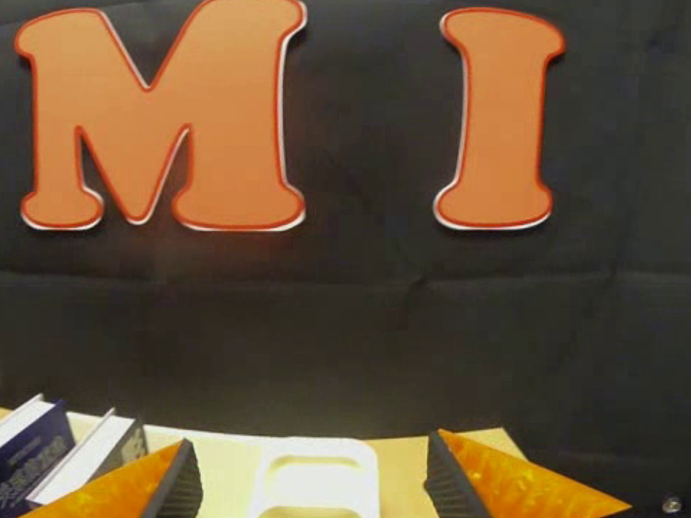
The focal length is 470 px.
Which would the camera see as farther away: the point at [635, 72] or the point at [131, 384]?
the point at [131, 384]
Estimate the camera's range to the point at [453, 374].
22.9 inches
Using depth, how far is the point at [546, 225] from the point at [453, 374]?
9.6 inches
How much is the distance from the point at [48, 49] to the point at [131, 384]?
20.2 inches
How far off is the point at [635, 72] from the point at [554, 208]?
9.6 inches
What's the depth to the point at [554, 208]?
19.9 inches
